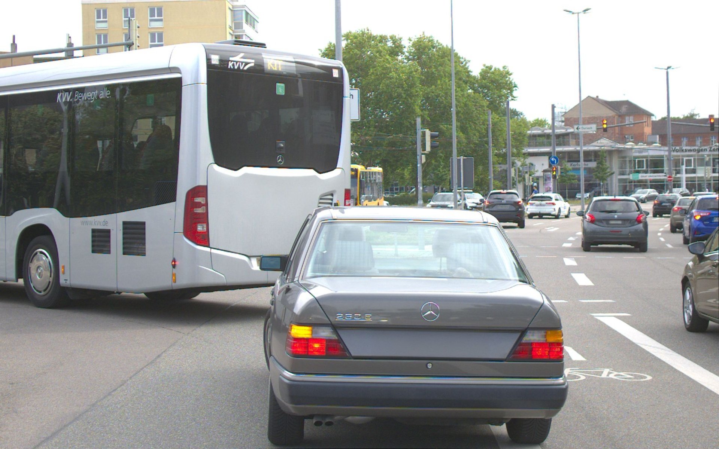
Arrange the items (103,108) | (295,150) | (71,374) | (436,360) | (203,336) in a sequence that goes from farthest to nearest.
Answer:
(103,108)
(295,150)
(203,336)
(71,374)
(436,360)

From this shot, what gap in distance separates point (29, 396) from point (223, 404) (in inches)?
58.3

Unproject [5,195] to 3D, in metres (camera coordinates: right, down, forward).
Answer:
(-5.76, -0.41, 21.06)

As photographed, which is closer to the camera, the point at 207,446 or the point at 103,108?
the point at 207,446

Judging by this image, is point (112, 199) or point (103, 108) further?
point (103, 108)

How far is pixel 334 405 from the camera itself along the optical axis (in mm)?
6469

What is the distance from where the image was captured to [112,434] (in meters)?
8.17

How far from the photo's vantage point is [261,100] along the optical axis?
570 inches

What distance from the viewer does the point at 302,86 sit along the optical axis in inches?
590

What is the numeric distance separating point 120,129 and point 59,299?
3.77 meters

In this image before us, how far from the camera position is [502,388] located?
6.53m

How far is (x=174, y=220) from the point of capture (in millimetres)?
14533

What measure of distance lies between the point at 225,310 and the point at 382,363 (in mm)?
10096

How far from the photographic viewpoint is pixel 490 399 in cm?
658

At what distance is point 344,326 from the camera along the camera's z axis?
6.54m

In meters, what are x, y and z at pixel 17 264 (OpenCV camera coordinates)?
(-4.56, 0.60, 17.23)

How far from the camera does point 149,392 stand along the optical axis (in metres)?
9.86

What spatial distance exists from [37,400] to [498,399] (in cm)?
423

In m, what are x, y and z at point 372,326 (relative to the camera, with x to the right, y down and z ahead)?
(0.08, 0.53, 6.49)

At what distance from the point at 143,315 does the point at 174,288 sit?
1444 mm

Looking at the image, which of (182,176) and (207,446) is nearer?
(207,446)

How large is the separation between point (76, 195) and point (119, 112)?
9.62 feet

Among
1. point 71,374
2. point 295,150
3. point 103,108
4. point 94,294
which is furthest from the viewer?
point 103,108
